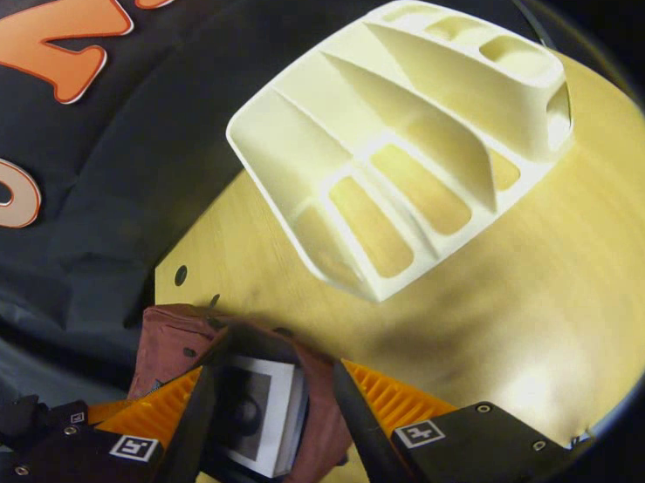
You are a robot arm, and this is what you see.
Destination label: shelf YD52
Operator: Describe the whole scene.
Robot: A cream plastic organizer with several compartments and slots sits on a rounded, light wood-coloured surface. Near the gripper's orange and black fingers is a maroon fabric item with dark spots, holding a white and grey boxy object. Black material with orange shapes on it covers the left side.
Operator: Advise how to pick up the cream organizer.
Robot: Grip one of its thin walls.
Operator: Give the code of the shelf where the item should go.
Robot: YD52
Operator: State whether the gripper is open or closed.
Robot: The gripper is open, with its two fingers spread apart.
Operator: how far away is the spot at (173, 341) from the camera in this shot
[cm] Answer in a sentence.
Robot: The camera sees the spot at (173, 341) at a depth of 33.7 cm.
